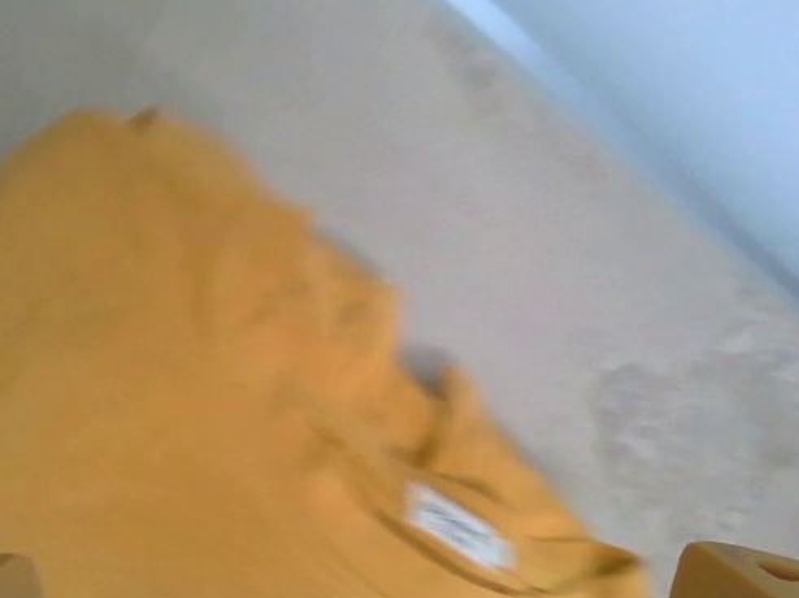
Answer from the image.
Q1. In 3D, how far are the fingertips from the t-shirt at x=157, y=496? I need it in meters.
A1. 0.092 meters

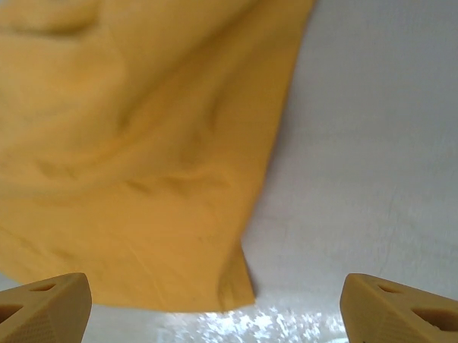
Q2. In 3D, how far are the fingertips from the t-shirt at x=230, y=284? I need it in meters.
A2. 0.122 meters

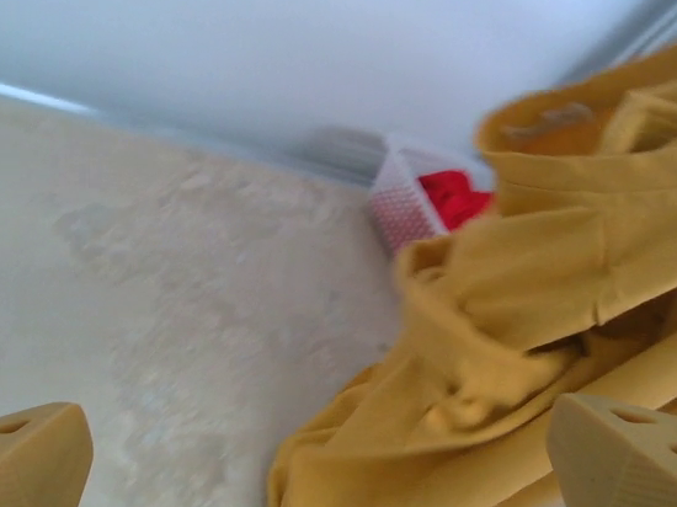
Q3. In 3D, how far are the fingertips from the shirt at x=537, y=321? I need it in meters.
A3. 0.153 meters

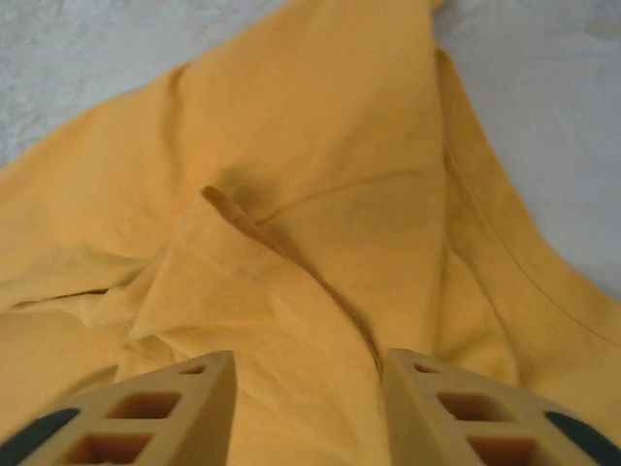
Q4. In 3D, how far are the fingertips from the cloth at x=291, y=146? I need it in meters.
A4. 0.127 meters

